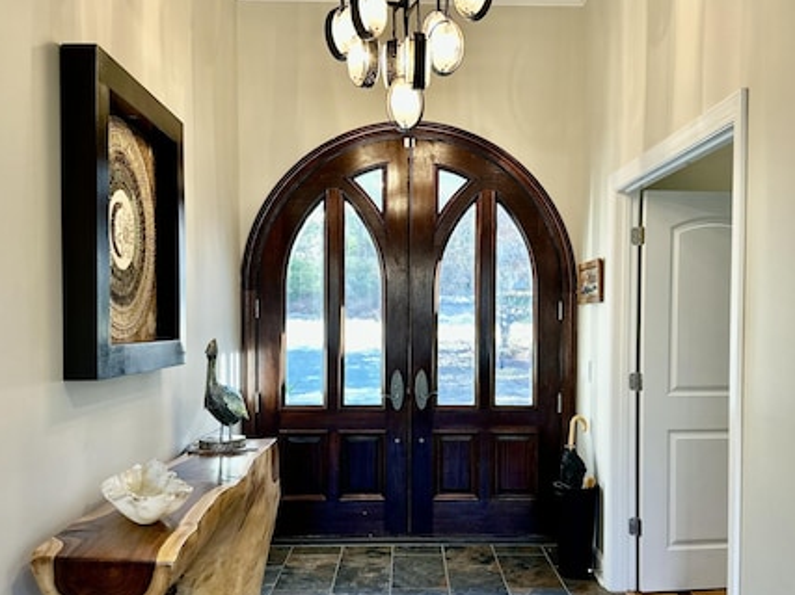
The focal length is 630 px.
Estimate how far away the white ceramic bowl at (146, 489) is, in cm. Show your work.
Edges: (123, 470), (170, 515)
Actual size ≈ 19.1 cm
Size in pixels = √((170 − 123)² + (515 − 470)²) = 65 px
Distance = focal length × actual size / size in pixels = 630 × 19.1 / 65 = 185.1 cm
